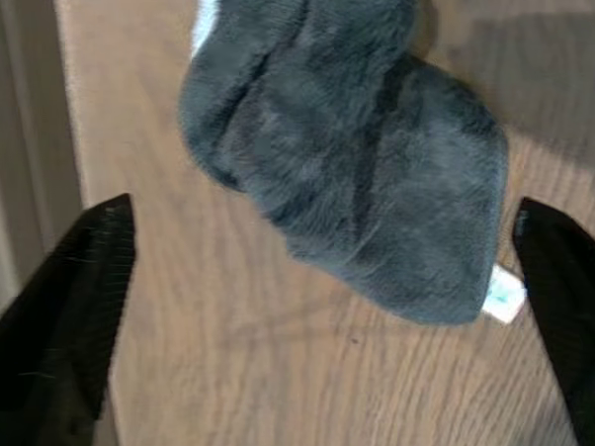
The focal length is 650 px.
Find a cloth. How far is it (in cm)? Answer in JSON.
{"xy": [339, 122], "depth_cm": 18.9}
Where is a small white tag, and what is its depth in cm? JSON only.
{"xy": [504, 295], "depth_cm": 28.2}
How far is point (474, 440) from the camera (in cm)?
33.5
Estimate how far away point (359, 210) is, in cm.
23.1
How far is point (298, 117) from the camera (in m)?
0.187
